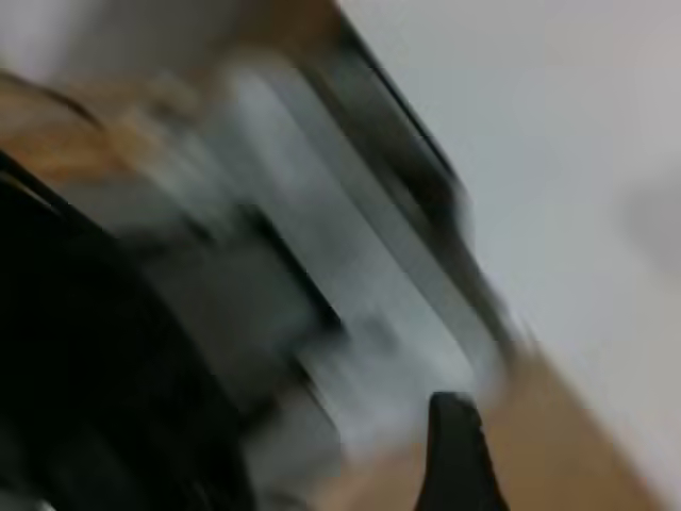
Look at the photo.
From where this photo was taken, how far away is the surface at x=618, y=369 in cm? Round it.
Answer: It's 35 cm away.
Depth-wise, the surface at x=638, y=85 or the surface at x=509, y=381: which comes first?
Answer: It looks like the surface at x=638, y=85 is nearer.
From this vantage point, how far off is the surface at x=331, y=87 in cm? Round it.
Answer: About 38 cm.
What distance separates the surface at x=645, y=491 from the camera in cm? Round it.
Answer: It's roughly 36 cm from the lens.
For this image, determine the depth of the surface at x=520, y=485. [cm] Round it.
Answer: That's 39 cm.
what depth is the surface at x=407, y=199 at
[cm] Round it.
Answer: Around 38 cm.
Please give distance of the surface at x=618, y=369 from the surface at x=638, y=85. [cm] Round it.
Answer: Straight line: 15 cm.
